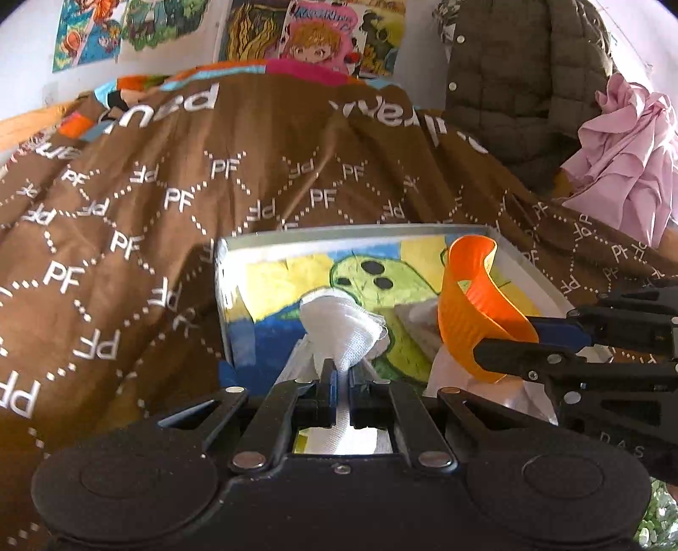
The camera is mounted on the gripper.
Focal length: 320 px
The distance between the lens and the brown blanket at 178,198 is 27.6 centimetres.
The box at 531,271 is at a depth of 34.2 centimetres.
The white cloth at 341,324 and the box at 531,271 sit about 30.7 centimetres from each other.
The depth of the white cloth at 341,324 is 14.7 centimetres.
